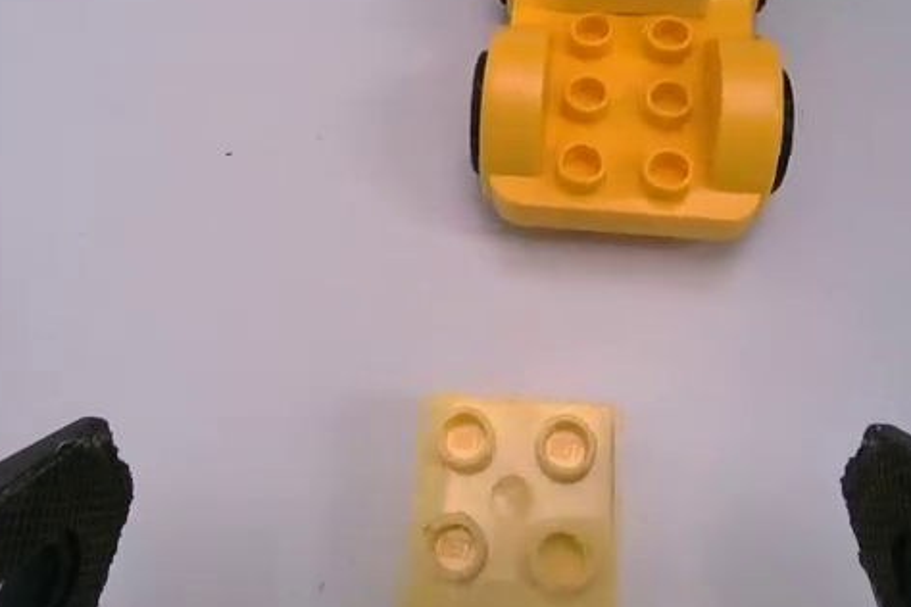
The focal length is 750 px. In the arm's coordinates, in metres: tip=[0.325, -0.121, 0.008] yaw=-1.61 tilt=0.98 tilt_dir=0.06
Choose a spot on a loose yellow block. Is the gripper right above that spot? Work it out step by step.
Loose yellow block: at (512, 581)
Spot straight below the gripper: (508, 495)
Error right in the picture: about 0.000 m
Error up in the picture: about -0.012 m
Picture right, in the arm's axes = (cos(yaw), sin(yaw)) = (cos(-1.61), sin(-1.61)) = (-0.039, -0.999)
Picture up, in the arm's axes = (-sin(yaw), cos(yaw)) = (0.999, -0.039)
Move = error right * picture right + error up * picture up = 0.000 * (-0.039, -0.999) + (-0.012) * (0.999, -0.039) = (-0.012, 0.000) m
Target = tip + move = (0.325, -0.121) + (-0.012, 0.000) = (0.313, -0.121) m
Length of the move = sqrt((-0.012)^2 + 0.000^2) = 0.012 m
Lined up (within 0.02 m)? 0.012 < 0.02, so yes
